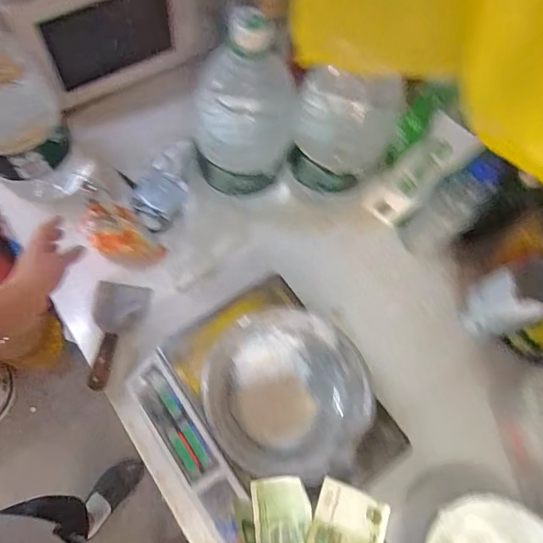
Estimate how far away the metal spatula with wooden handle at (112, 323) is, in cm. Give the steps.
Opposite edges: (116, 282), (99, 391)
Actual size ≈ 19.5 cm
Size in pixels = sqrt((116 - 99)^2 + (391 - 282)^2) = 110 px
Focal length ≈ 420 px
Distance = focal length * actual size / size in pixels = 420 * 19.5 / 110 = 74.5 cm
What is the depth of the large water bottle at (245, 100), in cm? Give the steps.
Opposite edges: (245, 5), (245, 195)
Actual size ≈ 31.5 cm
Size in pixels = 195 - 5 = 190 px
Distance = focal length * actual size / size in pixels = 420 * 31.5 / 190 = 69.6 cm
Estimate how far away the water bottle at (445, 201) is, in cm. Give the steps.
Opposite edges: (499, 158), (409, 251)
Actual size ≈ 22.1 cm
Size in pixels = sqrt((499 - 409)^2 + (251 - 158)^2) = 129 px
Distance = focal length * actual size / size in pixels = 420 * 22.1 / 129 = 72.0 cm
